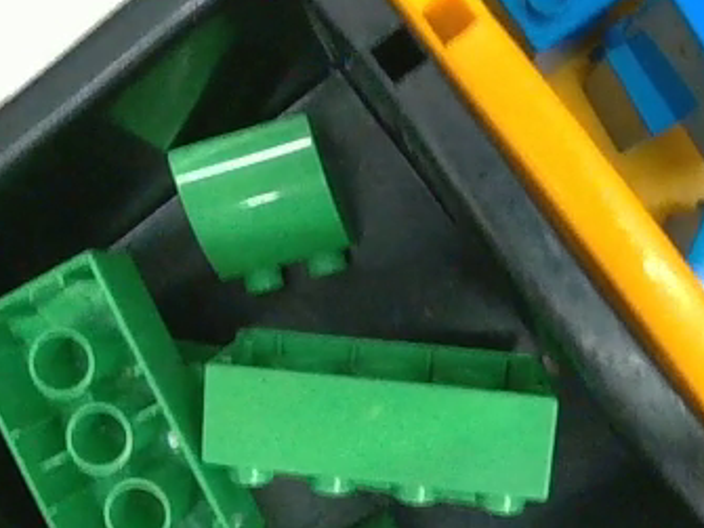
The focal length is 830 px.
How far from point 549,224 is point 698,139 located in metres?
0.055

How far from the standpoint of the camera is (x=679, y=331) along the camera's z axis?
121 mm

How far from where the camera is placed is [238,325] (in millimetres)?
208

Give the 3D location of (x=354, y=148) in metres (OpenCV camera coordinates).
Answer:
(0.001, -0.028, 0.204)

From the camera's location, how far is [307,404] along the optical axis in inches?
6.01

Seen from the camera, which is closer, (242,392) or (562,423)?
(242,392)

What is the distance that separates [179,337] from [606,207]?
12.2 cm

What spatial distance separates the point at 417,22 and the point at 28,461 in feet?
0.346

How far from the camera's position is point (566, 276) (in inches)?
4.88

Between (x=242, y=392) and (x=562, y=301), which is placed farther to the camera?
(x=242, y=392)

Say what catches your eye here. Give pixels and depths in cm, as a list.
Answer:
- black bin (36, 118): 13.4 cm
- long brick (383, 417): 15.1 cm
- orange-yellow bin (599, 255): 12.3 cm

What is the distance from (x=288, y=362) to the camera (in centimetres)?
17.1

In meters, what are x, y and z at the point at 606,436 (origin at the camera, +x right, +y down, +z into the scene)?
(0.062, 0.042, 0.198)

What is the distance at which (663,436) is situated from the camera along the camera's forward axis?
0.123 m

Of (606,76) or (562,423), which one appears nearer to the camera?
(606,76)

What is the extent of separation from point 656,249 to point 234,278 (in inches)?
4.48

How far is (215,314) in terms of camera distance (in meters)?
0.209

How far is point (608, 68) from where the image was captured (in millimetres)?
170
